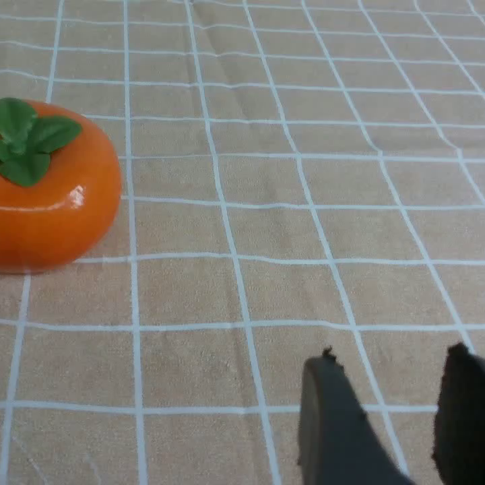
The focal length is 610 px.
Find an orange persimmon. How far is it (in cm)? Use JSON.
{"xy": [15, 179], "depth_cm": 24.4}
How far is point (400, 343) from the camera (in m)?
0.27
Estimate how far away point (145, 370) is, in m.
0.25
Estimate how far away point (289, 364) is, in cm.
25.9
